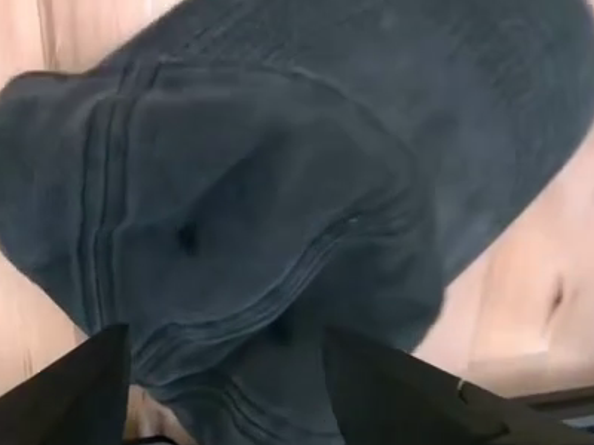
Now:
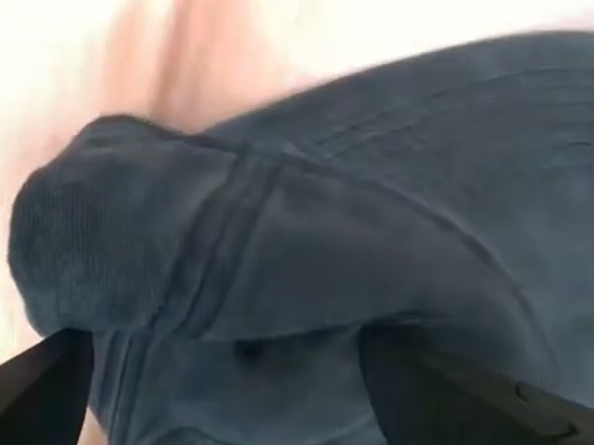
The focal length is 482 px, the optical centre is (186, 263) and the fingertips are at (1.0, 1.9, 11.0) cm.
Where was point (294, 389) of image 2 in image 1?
[227, 257]
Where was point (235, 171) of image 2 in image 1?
[122, 84]
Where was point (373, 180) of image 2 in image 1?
[231, 60]
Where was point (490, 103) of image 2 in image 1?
out of view
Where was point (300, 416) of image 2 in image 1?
[239, 276]
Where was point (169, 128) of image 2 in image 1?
[65, 72]
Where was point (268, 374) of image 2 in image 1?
[206, 255]
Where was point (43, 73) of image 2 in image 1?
out of view
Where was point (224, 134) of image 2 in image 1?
[110, 63]
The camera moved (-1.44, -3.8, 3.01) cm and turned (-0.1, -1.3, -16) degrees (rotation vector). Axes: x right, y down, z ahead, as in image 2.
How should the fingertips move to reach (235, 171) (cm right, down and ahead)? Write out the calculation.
In image 1: (122, 84)
Lens distortion: small
Without the rotation = (122, 84) rotated by (0.1, 1.3, 16) degrees = (185, 74)
Disparity in y = 74 − 171 = -97 px
Pixels from centre = 74 − 263 = -189 px
Depth = (focal length × move down − pixels from centre × move ahead) / disparity = (482 × (-3.8) − (-189) × 3.01) / (-97) = (-1831.6 − (-568.89)) / (-97) = -1262.71 / (-97) = 13.0 cm
Right of the camera = (x − centre x) × depth / focal length = (235 − 186) × 13.0 / 482 = 1.3 cm
Down from the camera = (y − centre y) × depth / focal length = (171 − 263) × 13.0 / 482 = -2.5 cm
Offset = (right, down, depth) − fingertips = (1.3, -2.5, 13.0) − (1.0, 1.9, 11.0) = (0.3, -4.4, 2.0) cm
Would the fingertips close on that exact spot? no
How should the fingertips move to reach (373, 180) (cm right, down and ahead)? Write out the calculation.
In image 1: (231, 60)
Lens distortion: small
Without the rotation = (231, 60) rotated by (0.1, 1.3, 16) degrees = (297, 80)
Disparity in y = 80 − 180 = -100 px
Pixels from centre = 80 − 263 = -183 px
Depth = (focal length × move down − pixels from centre × move ahead) / disparity = (482 × (-3.8) − (-183) × 3.01) / (-100) = (-1831.6 − (-550.83)) / (-100) = -1280.77 / (-100) = 12.8 cm
Right of the camera = (x − centre x) × depth / focal length = (373 − 186) × 12.8 / 482 = 5.0 cm
Down from the camera = (y − centre y) × depth / focal length = (180 − 263) × 12.8 / 482 = -2.2 cm
Offset = (right, down, depth) − fingertips = (5.0, -2.2, 12.8) − (1.0, 1.9, 11.0) = (4.0, -4.1, 1.8) cm
Would the fingertips close on that exact spot? no
